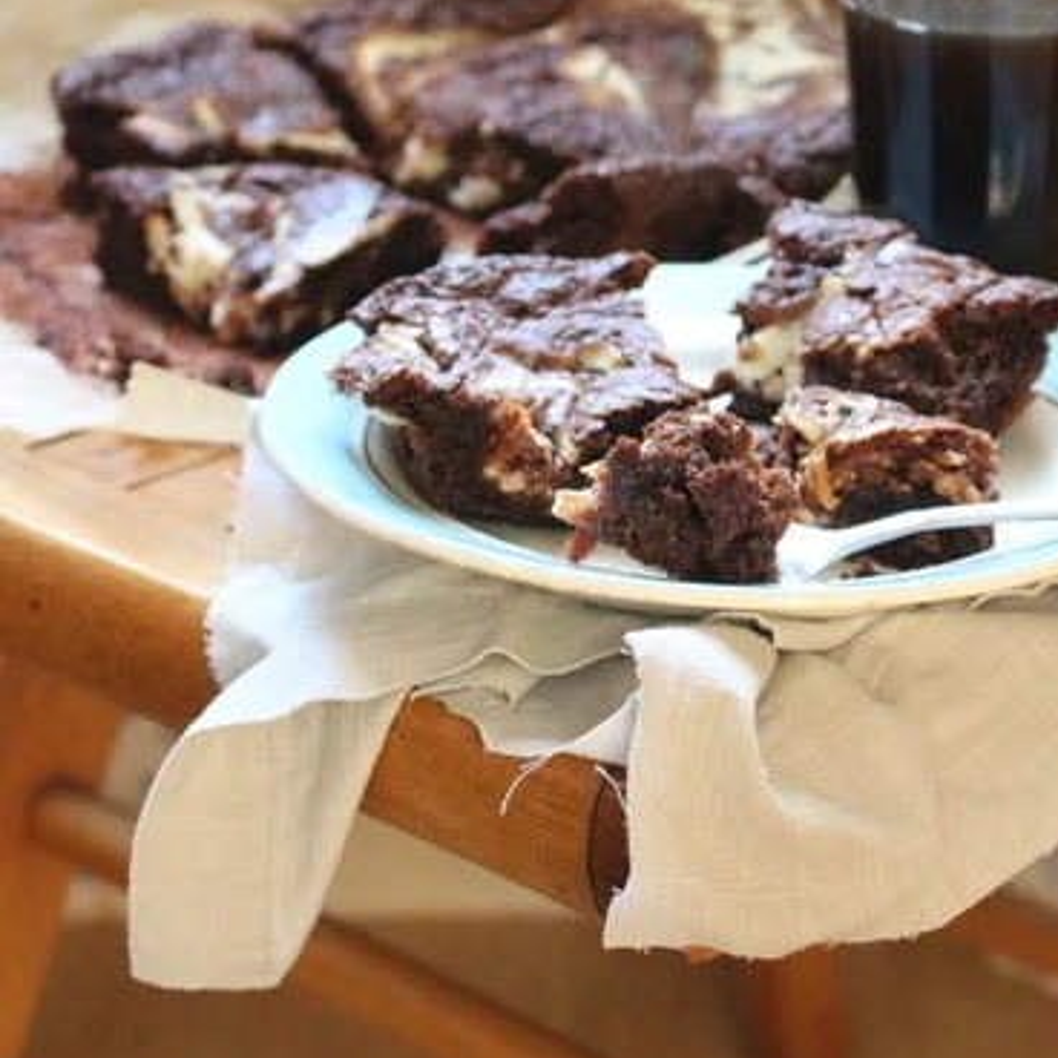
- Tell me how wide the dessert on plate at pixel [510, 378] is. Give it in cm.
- It measures about 7 centimeters.
